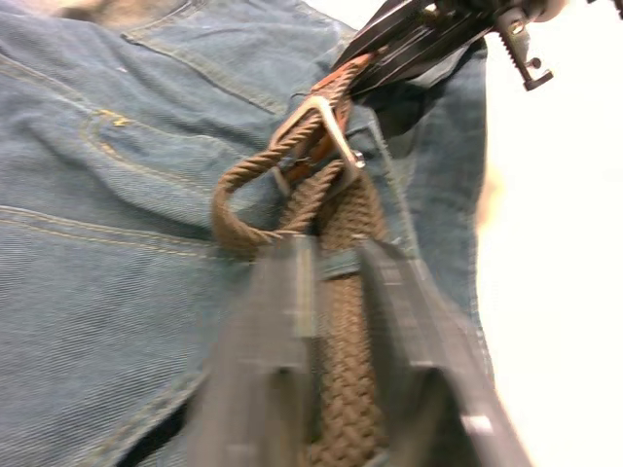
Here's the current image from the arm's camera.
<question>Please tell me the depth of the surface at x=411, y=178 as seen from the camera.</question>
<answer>22.6 cm</answer>
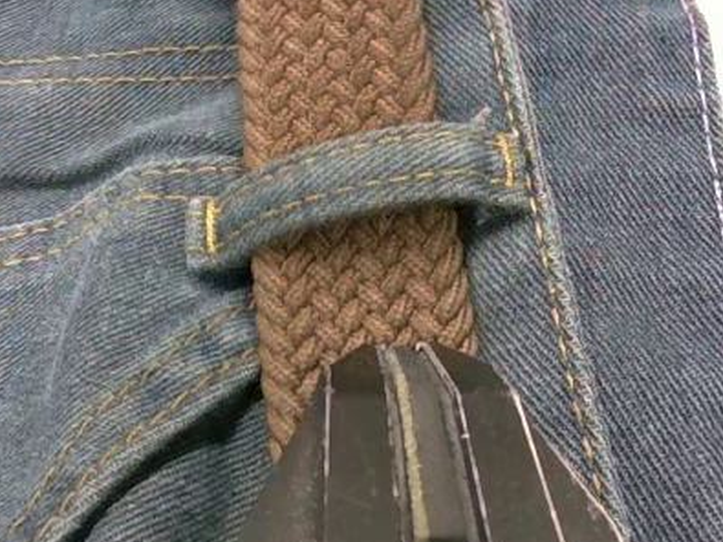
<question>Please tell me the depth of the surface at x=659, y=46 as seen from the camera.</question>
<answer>11.9 cm</answer>
